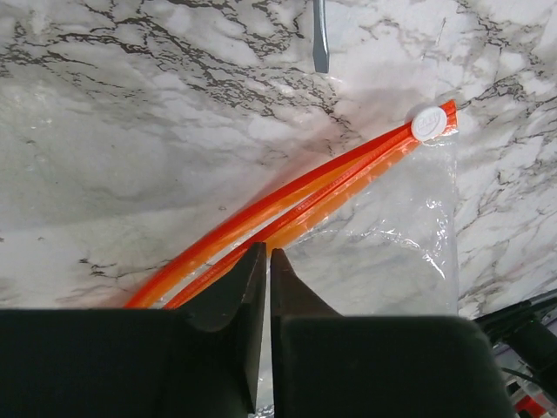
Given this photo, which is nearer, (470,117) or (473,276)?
(470,117)

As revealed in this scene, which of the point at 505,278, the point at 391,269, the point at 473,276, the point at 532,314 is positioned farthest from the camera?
the point at 532,314

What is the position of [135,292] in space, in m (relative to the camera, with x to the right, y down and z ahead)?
(-0.076, 0.041, 0.177)

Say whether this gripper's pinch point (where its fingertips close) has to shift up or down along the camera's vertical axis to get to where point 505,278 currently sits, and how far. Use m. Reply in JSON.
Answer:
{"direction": "down", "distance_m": 0.060}

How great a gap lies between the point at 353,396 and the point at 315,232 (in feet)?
0.589

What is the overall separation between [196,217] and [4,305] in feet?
0.300

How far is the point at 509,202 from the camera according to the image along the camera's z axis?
28.9 cm

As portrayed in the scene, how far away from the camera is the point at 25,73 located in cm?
10.3

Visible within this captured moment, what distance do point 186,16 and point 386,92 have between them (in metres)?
0.098

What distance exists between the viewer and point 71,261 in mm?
150

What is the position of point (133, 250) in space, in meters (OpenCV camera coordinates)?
(-0.069, 0.017, 0.160)

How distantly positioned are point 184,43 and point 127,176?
5.6 centimetres

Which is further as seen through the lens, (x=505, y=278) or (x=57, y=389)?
(x=505, y=278)

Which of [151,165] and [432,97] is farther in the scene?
[432,97]

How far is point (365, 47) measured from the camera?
144 millimetres

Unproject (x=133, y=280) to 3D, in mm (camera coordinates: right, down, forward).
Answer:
(-74, 34, 171)

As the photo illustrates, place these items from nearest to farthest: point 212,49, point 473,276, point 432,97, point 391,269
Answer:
point 212,49, point 432,97, point 391,269, point 473,276

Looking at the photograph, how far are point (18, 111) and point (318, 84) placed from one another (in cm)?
10.9

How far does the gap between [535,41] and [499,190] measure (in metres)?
0.120

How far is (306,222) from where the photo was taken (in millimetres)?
159

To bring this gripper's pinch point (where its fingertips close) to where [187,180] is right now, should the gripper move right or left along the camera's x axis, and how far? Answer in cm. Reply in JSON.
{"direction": "left", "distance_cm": 3.4}

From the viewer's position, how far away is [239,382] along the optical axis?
0.067 meters

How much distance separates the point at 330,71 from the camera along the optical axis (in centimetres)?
14.4

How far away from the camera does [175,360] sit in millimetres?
38

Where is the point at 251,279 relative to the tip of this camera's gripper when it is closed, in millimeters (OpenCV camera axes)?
(-3, 1, -47)

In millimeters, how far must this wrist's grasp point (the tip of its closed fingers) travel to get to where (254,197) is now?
35

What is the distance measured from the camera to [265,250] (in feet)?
0.464
